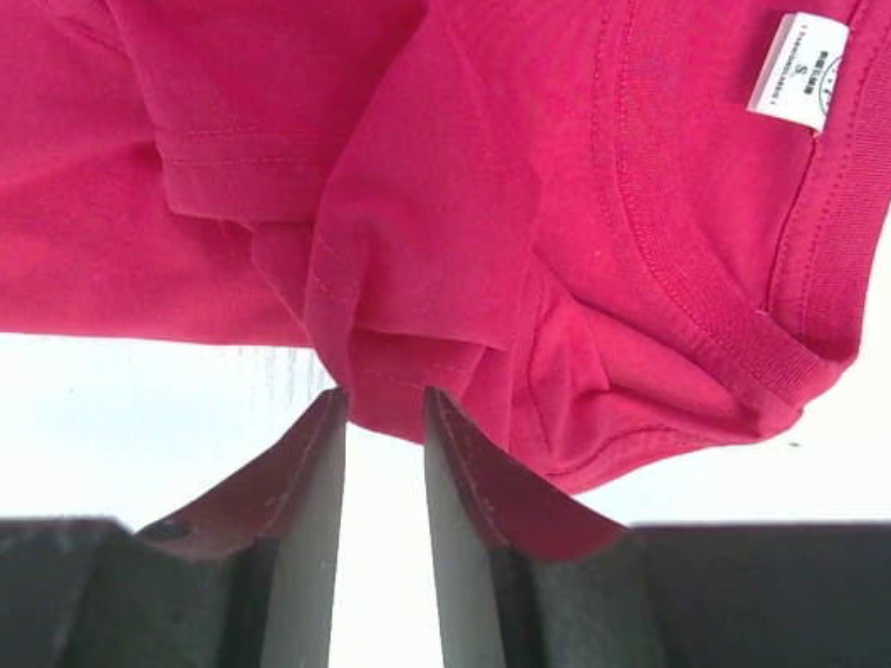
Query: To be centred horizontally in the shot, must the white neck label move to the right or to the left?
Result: left
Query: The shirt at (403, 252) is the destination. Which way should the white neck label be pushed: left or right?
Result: left
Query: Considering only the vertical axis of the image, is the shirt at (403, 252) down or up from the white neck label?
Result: down
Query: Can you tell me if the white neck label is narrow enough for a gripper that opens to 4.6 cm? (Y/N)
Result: Y
